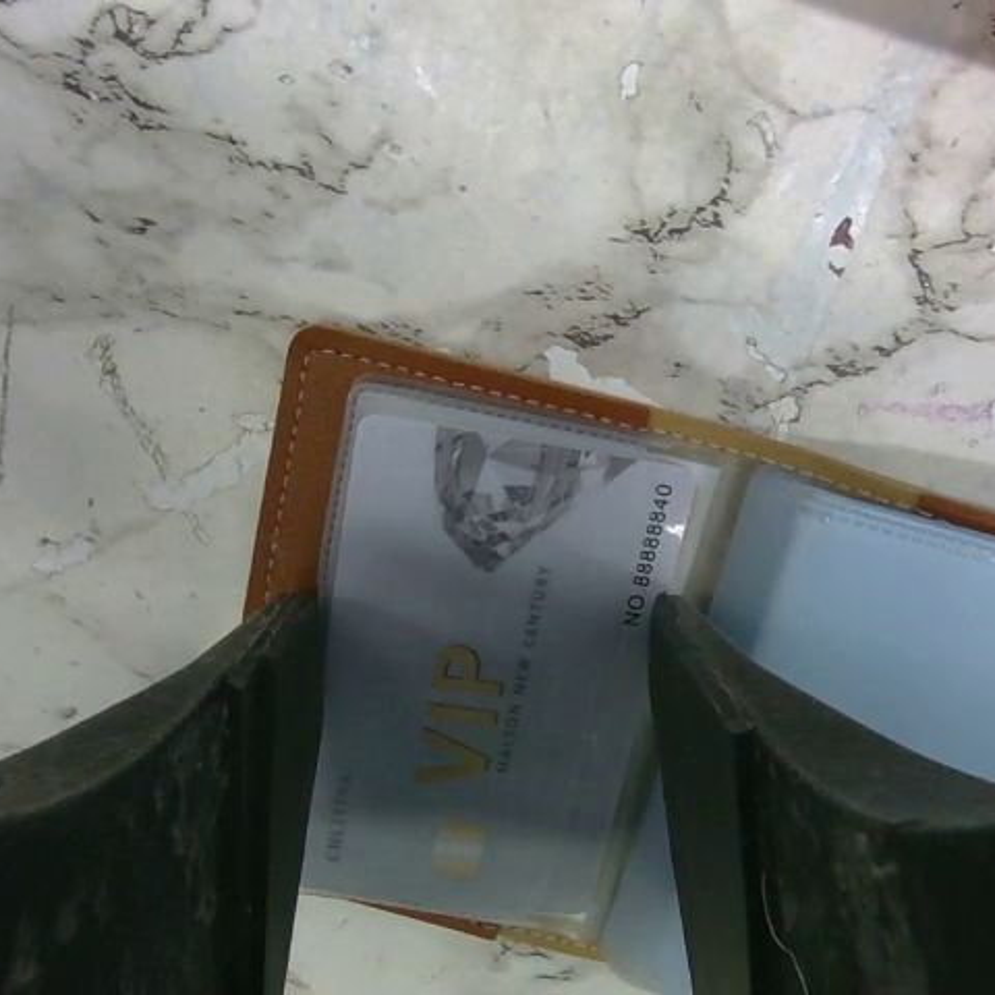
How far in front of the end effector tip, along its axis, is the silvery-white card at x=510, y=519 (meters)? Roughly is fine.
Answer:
About 0.01 meters
